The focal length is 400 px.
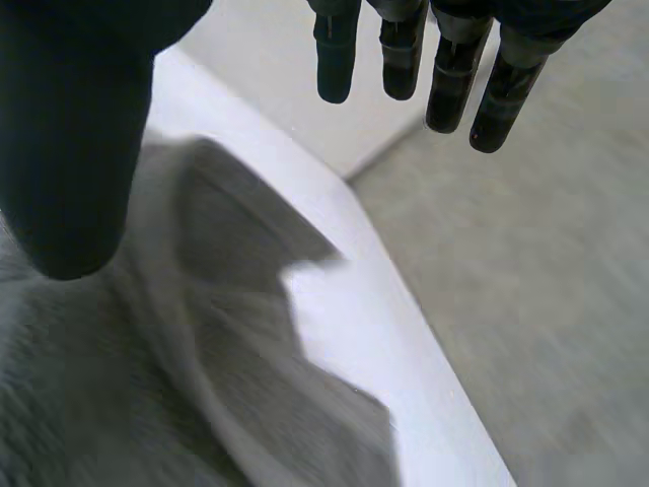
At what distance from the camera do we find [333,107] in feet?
2.41

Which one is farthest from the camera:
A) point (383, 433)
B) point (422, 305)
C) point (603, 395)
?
point (422, 305)

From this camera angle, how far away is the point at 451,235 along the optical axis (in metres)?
0.70

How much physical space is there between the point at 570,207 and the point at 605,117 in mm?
157

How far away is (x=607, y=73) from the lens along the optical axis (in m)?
0.64

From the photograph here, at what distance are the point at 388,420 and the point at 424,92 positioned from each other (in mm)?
636

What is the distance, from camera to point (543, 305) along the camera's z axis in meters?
0.57

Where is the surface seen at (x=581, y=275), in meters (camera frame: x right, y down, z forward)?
(0.367, 0.050, 0.557)

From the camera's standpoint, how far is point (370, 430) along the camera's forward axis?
12.36 inches

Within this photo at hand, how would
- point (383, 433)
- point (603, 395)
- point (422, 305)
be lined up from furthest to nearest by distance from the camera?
point (422, 305)
point (603, 395)
point (383, 433)

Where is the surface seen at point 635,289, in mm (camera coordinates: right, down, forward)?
(409, 64, 515)

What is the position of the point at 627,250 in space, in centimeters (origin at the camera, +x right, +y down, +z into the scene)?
(41.5, 1.3, 53.6)

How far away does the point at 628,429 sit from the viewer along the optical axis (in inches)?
18.54

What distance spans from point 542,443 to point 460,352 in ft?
0.51

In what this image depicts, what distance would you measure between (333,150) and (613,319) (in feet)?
1.78

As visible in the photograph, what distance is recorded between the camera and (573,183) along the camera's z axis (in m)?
0.61

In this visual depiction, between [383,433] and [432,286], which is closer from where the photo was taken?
[383,433]

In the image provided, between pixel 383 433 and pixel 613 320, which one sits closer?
pixel 383 433

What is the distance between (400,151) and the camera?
0.85 meters

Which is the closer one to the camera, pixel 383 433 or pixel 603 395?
pixel 383 433

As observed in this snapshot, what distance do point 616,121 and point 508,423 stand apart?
47.8cm

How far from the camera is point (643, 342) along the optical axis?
0.49 metres

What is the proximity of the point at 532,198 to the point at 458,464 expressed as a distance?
42.6cm
